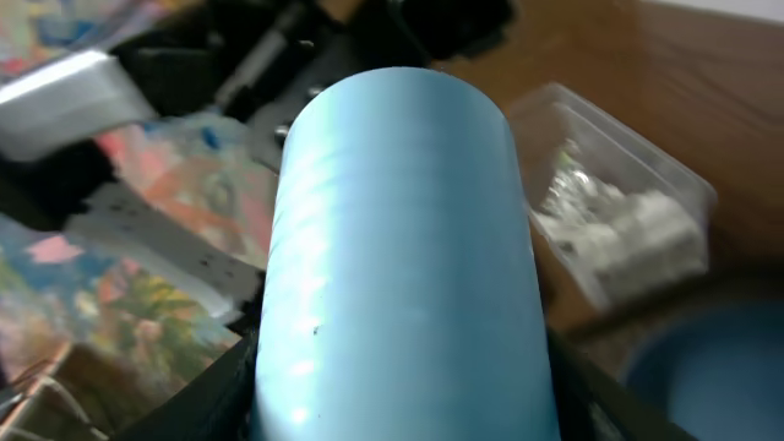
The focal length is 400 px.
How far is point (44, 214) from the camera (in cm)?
35.6
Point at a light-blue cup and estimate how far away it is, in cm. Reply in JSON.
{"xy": [404, 347], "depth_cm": 6.8}
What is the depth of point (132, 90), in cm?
25.1
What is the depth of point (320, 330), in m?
0.072
